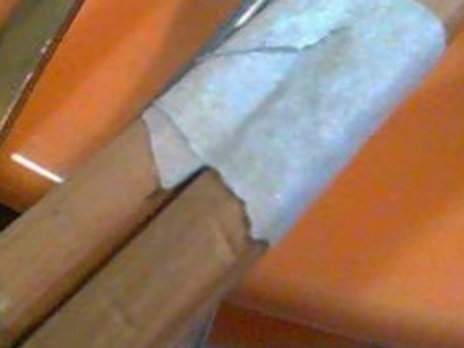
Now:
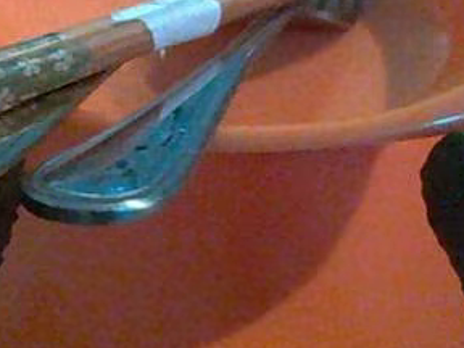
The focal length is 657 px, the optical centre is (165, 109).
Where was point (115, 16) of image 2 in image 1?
moved
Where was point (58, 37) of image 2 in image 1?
moved
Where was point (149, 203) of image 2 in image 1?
moved
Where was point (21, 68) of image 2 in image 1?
moved
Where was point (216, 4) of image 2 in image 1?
moved
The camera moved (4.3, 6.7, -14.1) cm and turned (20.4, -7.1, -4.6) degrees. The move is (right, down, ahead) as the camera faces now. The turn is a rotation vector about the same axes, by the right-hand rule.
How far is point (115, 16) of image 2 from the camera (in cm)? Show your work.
Match in image 1: it moved, so can't triangulate
Depth ~ 11.6 cm
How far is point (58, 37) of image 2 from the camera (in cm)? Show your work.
Match in image 1: it moved, so can't triangulate
Depth ~ 10.4 cm
